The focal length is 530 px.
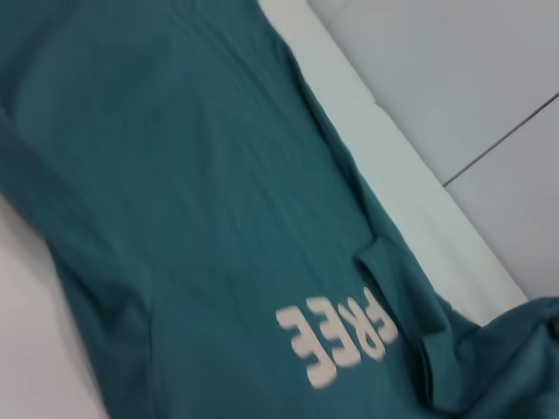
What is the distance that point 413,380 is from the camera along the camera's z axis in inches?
16.81

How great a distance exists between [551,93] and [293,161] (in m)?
0.494

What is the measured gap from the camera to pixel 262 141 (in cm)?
50.9

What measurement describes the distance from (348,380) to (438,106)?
0.649m

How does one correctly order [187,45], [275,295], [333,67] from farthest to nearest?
1. [333,67]
2. [187,45]
3. [275,295]

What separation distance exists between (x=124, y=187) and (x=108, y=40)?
6.40 inches

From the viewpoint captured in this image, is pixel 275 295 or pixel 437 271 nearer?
pixel 275 295

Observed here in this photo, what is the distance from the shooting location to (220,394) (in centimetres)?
27.9

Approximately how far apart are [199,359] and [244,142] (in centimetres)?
24.4

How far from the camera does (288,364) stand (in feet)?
1.092

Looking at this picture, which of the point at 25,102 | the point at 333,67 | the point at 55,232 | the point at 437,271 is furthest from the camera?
the point at 333,67

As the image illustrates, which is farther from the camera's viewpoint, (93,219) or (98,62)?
(98,62)

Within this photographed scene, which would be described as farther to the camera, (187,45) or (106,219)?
(187,45)

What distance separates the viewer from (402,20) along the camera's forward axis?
93.1 centimetres

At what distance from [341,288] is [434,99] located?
0.574 m

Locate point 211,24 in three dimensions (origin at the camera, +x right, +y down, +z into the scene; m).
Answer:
(-0.071, -0.216, 0.611)

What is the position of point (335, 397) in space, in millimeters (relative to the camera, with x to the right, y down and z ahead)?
(40, 120, 346)

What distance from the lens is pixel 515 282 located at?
0.832m

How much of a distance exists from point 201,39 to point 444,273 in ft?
1.263

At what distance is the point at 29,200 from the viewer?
26.5 cm

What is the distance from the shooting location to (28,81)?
317 millimetres

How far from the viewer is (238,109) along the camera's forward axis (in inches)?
20.51

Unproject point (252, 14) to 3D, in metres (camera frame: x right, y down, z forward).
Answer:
(-0.028, -0.266, 0.717)
